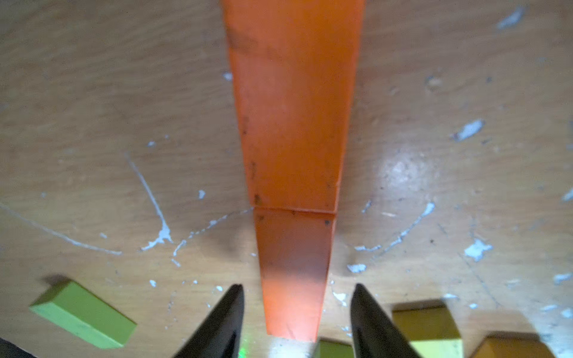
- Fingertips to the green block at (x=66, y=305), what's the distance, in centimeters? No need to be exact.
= 16
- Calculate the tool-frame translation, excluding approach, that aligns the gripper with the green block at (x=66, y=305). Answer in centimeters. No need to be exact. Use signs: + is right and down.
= [-15, 4]
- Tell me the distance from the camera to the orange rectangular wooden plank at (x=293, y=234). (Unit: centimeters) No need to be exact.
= 8
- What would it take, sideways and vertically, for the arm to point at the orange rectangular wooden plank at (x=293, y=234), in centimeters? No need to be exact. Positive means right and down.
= [0, -4]
